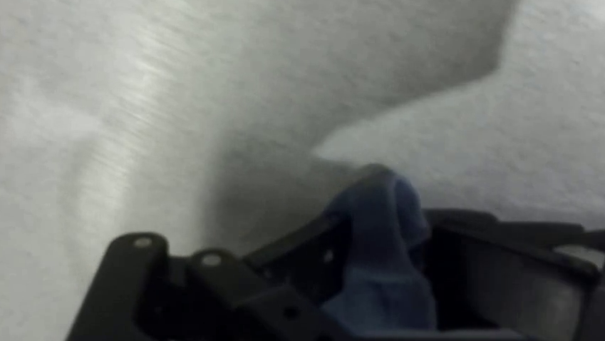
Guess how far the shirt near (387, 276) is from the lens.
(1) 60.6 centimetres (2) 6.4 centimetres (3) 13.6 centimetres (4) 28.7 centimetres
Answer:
3
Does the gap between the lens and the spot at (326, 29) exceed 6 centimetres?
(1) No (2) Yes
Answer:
2
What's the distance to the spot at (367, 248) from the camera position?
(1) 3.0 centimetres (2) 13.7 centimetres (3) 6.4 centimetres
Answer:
2
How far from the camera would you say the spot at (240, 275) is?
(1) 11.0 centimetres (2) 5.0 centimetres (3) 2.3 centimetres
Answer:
1
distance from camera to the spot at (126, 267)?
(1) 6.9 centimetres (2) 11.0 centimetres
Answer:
2
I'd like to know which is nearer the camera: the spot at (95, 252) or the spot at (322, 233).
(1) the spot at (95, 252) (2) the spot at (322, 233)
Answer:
2
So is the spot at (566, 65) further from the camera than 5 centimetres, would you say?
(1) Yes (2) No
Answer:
1
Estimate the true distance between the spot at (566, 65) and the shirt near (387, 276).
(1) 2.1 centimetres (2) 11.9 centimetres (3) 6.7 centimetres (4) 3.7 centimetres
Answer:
3
